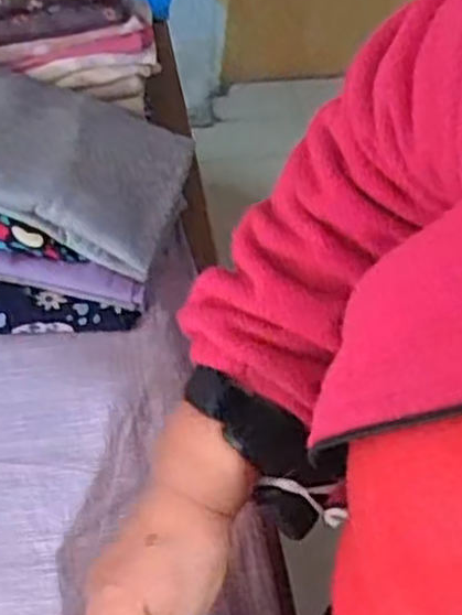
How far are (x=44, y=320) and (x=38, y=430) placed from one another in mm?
100

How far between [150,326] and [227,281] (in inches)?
10.21

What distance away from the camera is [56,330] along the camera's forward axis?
71.1 cm

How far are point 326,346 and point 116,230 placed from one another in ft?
1.075

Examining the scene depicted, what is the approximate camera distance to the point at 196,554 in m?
0.449

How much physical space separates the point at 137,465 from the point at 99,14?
419 mm

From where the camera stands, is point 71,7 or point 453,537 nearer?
point 453,537

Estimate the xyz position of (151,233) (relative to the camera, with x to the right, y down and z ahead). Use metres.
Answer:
(-0.069, -0.064, 0.740)

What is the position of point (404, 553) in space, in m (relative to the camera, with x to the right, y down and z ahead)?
(0.055, 0.079, 0.282)

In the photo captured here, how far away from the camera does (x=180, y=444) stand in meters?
0.460

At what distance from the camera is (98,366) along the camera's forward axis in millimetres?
696

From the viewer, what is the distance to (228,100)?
6.546 feet

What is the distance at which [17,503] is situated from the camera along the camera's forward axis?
0.618 metres

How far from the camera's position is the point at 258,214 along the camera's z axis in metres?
0.463

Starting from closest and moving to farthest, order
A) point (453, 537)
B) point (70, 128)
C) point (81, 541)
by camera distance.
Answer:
point (453, 537) → point (81, 541) → point (70, 128)

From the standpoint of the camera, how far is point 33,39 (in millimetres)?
802

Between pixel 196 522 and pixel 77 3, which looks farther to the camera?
pixel 77 3

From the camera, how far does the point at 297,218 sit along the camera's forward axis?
0.446m

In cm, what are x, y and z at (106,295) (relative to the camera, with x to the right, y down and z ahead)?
(-10.5, -1.0, 72.4)

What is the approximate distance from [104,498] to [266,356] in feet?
0.794

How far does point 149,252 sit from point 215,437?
313mm

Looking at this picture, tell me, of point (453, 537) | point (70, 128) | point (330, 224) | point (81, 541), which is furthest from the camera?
point (70, 128)
